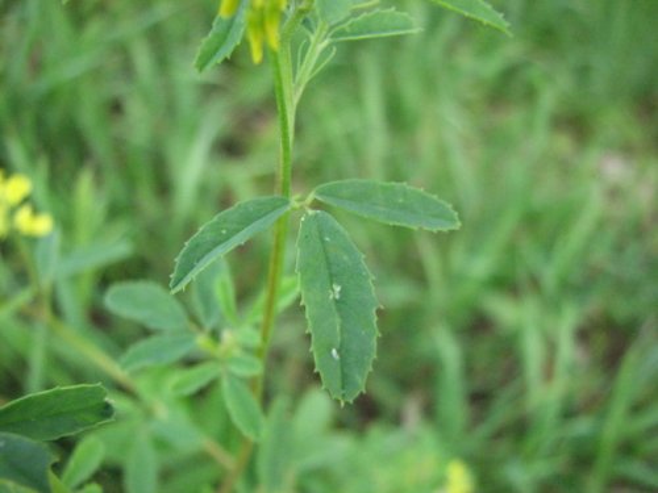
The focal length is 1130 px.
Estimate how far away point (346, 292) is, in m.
0.149
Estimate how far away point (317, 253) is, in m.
0.153
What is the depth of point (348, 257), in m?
0.153
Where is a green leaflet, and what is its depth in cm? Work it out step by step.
Position in the image: (337, 304)
Endpoints: (320, 212), (353, 399)
Size in pixels = sqrt((353 - 320)^2 + (399 - 212)^2) = 190 px
Actual size: about 2.5 cm
Distance = focal length * actual size / size in pixels = 1130 * 2.5 / 190 = 14.9 cm
